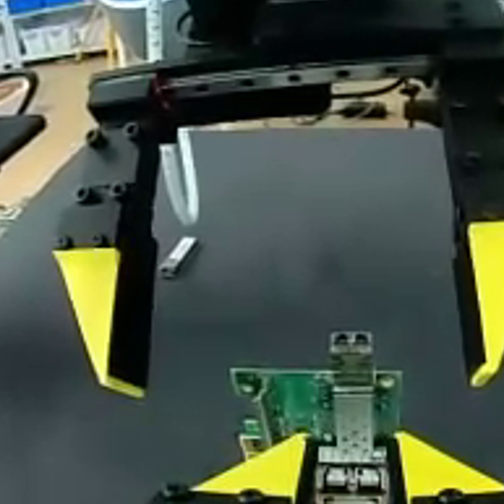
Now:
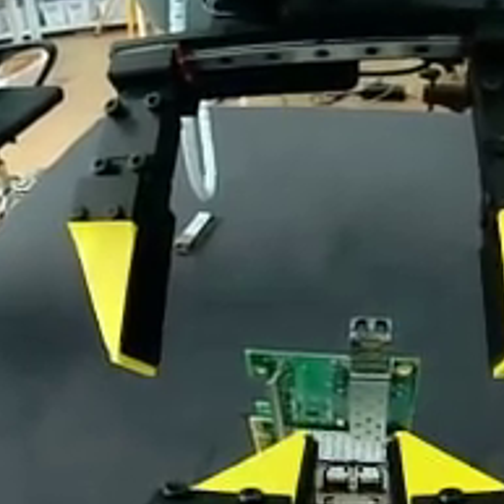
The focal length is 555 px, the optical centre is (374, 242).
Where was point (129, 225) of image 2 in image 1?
[112, 252]
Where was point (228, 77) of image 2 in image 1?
[205, 104]
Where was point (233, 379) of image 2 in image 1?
[221, 398]
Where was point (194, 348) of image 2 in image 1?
[181, 369]
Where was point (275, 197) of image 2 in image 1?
[257, 217]
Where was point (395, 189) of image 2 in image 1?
[376, 205]
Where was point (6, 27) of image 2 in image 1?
out of view
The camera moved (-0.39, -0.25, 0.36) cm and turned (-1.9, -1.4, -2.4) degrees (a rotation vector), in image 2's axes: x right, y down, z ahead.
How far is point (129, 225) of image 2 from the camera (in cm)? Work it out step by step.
Same point in image 1: (112, 252)
Lens distortion: too large to triangulate
Estimated depth ≈ 13.4 cm
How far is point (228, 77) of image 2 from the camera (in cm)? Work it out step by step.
Same point in image 1: (205, 104)
Lens distortion: too large to triangulate
Estimated depth ≈ 16.7 cm
